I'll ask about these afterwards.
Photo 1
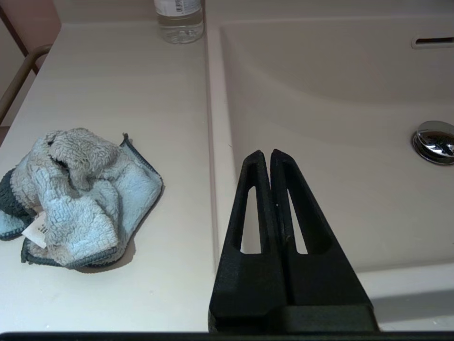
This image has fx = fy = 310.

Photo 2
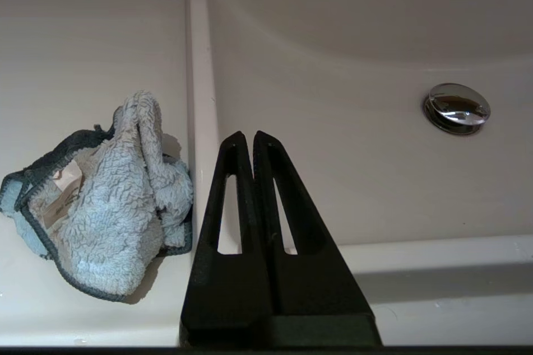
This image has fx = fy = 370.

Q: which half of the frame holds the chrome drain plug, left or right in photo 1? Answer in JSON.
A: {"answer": "right"}
